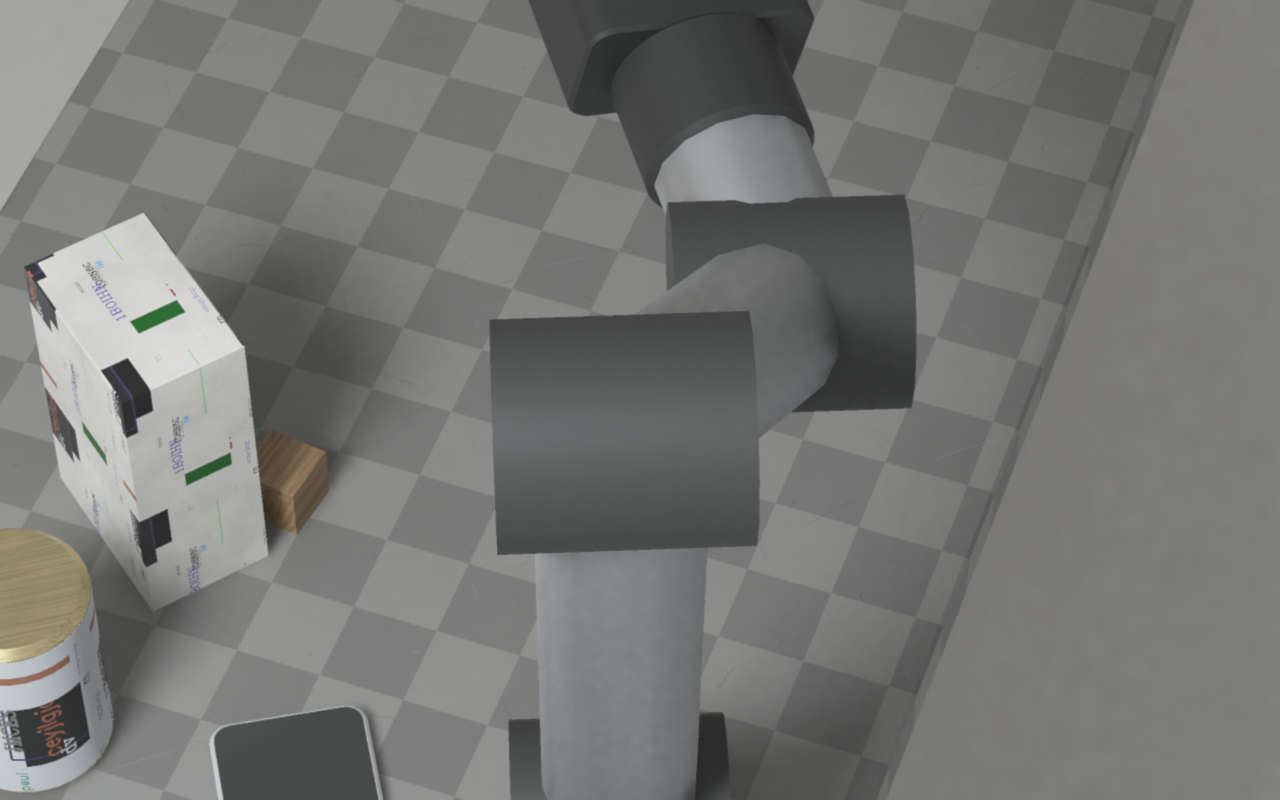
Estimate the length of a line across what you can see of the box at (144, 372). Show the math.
Real size ≈ 18.3 cm
Edges: (119, 224), (184, 595)
Size in pixels = √((184 − 119)² + (595 − 224)²) = 377 px
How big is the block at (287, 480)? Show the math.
Real size ≈ 4.2 cm
Edges: (270, 522), (303, 442)
Size in pixels = √((303 − 270)² + (522 − 442)²) = 87 px
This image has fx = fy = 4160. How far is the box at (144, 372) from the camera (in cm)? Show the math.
Depth = focal length × real size ÷ size in pixels = 4160 × 18.3 ÷ 377 = 201.9 cm
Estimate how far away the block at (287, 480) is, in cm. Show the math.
Depth = focal length × real size ÷ size in pixels = 4160 × 4.2 ÷ 87 = 200.8 cm
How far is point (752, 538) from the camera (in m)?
1.467
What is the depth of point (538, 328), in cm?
146.3
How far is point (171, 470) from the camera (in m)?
1.895
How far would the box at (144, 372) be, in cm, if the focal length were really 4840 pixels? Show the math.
Depth = focal length × real size ÷ size in pixels = 4840 × 18.3 ÷ 377 = 234.9 cm
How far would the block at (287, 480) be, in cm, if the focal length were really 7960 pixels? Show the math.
Depth = focal length × real size ÷ size in pixels = 7960 × 4.2 ÷ 87 = 384.3 cm
